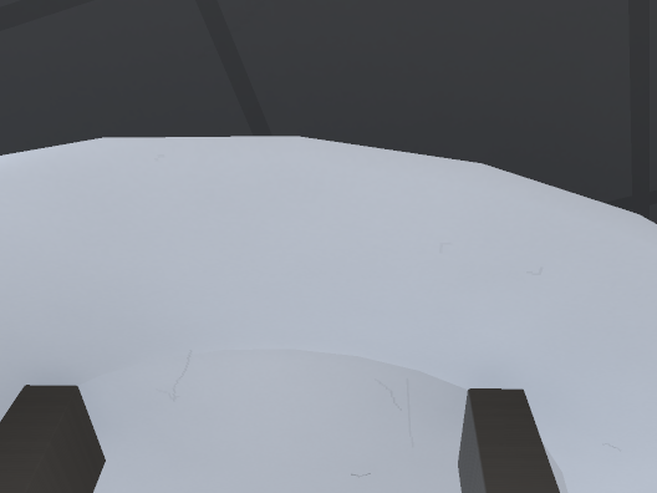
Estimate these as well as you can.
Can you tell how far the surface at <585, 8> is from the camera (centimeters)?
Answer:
I'd estimate 8.0 cm.
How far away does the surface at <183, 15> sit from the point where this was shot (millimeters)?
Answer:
Roughly 82 mm.
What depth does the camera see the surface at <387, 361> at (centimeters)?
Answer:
That's 11.4 cm.
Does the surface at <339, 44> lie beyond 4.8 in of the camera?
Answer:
no
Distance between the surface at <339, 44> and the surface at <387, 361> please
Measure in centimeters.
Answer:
Around 5.6 cm.
